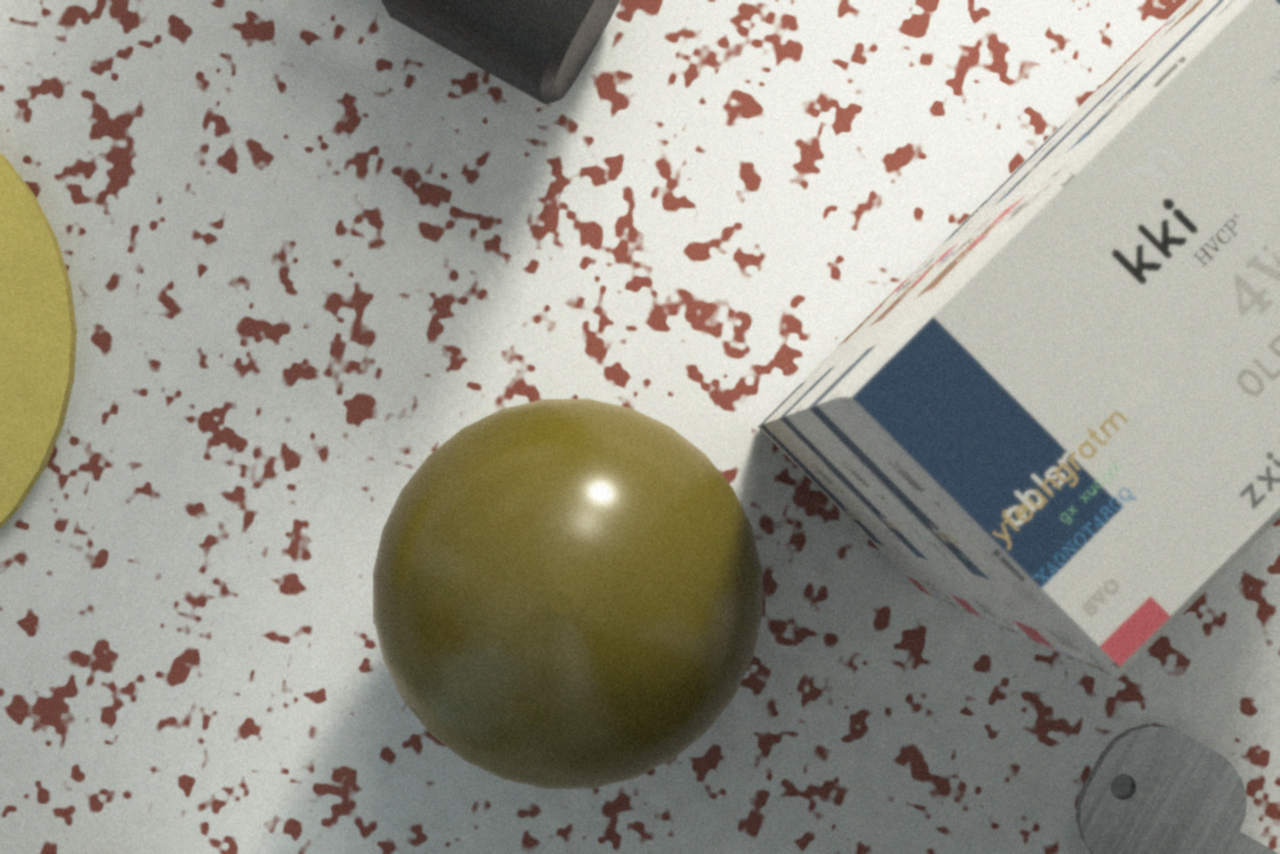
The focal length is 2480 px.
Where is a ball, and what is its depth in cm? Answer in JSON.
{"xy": [567, 593], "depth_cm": 33.1}
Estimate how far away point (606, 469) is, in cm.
33.9
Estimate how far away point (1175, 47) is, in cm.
26.1
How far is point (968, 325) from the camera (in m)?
0.227
